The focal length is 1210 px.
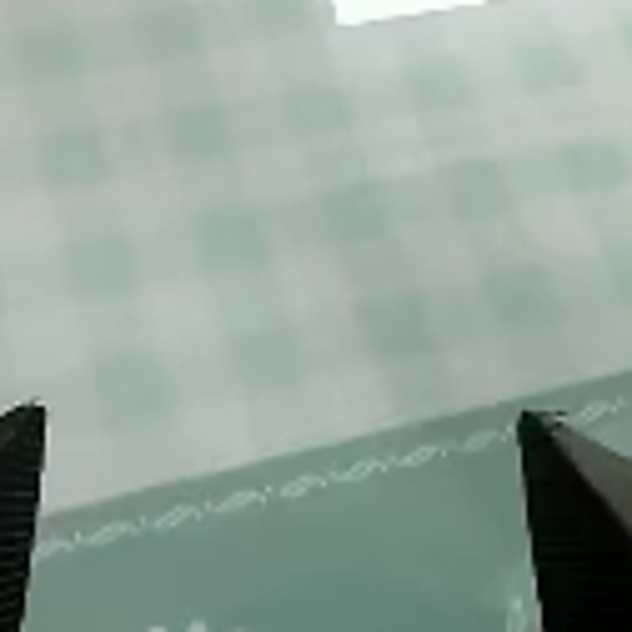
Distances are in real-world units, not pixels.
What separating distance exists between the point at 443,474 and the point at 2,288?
0.862 ft

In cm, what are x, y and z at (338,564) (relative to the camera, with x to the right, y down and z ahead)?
(1.2, 12.8, 62.7)

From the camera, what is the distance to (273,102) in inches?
28.59

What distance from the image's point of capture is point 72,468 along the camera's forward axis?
632 millimetres

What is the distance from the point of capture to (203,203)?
2.287ft

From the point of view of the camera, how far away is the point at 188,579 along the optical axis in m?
0.62

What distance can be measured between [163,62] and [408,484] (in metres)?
0.29

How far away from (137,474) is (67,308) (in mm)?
102

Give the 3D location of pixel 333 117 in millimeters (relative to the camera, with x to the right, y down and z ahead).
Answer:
(11, -120, 725)

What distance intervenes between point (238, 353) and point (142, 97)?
17.3cm

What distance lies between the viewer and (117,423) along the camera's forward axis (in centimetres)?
64.3

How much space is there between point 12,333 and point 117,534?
12.6cm

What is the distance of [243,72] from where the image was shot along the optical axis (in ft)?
2.40

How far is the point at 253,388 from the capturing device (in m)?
0.66

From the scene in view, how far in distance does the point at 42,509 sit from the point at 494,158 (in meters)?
0.33

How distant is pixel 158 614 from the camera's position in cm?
60.9

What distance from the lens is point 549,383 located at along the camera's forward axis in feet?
2.21

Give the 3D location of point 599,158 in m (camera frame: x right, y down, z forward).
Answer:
(0.172, -0.096, 0.730)
